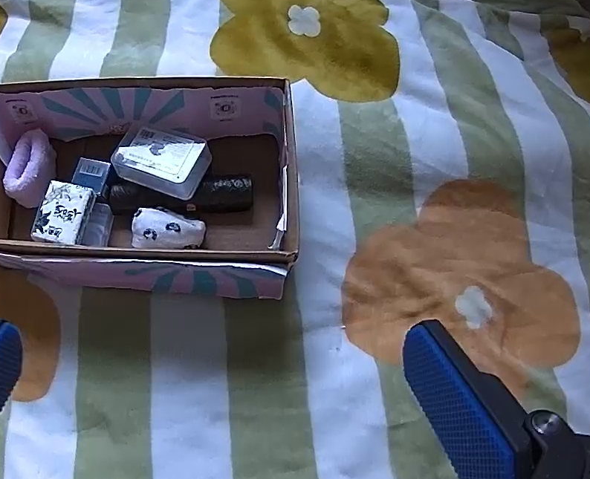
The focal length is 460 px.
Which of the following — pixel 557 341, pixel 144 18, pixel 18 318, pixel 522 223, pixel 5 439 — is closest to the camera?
pixel 5 439

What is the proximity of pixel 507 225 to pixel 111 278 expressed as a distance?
42.5 centimetres

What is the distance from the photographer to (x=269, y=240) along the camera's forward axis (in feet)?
1.50

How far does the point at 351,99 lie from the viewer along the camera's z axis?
0.51 meters

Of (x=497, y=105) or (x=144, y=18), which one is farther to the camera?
(x=144, y=18)

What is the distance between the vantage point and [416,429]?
39.2 cm

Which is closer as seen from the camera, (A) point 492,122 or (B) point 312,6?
(A) point 492,122

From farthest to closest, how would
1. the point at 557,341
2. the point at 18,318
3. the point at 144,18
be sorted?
1. the point at 144,18
2. the point at 557,341
3. the point at 18,318

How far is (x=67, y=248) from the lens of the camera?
0.34 meters

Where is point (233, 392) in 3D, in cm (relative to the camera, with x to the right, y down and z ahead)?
(-5.3, 14.3, 40.5)

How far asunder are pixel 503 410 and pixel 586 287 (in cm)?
48.7

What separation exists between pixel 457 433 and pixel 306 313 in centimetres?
35.7

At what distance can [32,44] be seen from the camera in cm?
50.4

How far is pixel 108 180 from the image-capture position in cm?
43.6

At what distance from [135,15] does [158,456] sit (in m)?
0.55

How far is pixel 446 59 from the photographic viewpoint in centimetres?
53.3

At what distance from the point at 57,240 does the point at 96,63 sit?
24.2 cm

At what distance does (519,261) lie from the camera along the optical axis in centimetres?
47.6

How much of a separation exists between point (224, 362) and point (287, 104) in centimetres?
24.5

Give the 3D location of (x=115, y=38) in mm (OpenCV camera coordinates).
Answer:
(-234, -269, 532)

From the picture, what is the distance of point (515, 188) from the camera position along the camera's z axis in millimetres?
479

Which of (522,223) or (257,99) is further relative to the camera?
(522,223)

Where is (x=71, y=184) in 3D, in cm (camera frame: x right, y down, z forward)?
(-21.9, -5.2, 40.8)
